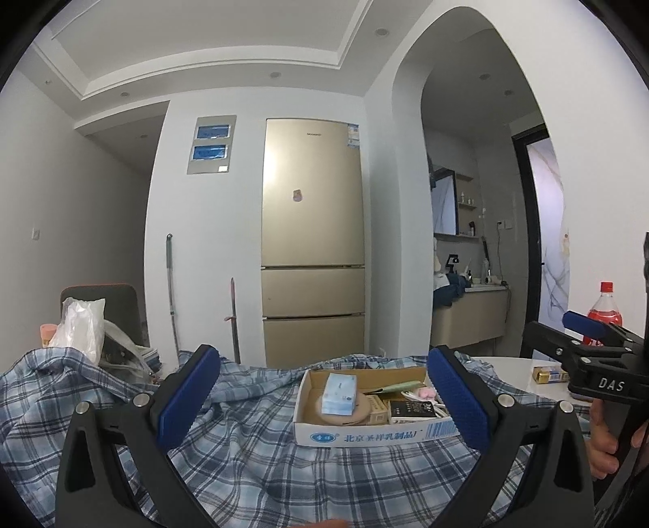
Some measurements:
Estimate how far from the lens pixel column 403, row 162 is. 1.398 metres.
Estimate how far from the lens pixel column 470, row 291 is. 1.469 metres.
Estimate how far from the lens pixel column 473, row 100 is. 1.394 metres.
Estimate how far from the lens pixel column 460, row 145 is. 1.992 metres.
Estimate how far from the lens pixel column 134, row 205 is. 2.687 metres.
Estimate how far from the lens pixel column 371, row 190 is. 1.794 metres.
